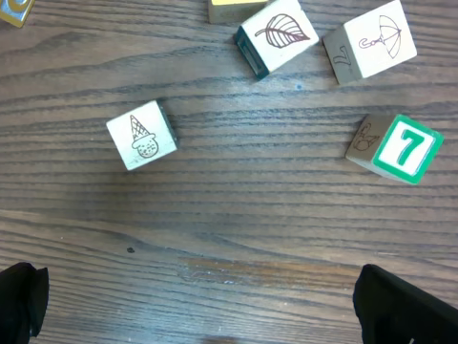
Q1. In this image, how far are the gripper's fingertips from the white block at (369, 46)? Round it.
A1. 15 cm

Q2. Am I, at my fingertips, closer than 20 cm to the leaf drawing at (284, 32)? (Y/N)
A2. Y

Q3. How much does the wrist need to advance for the fingertips to be even with the umbrella drawing at (388, 38)? Round it.
A3. 10 cm

Q4. Can you confirm the jaws are lined up with the umbrella drawing at (388, 38) to within 5 cm? (Y/N)
A4. N

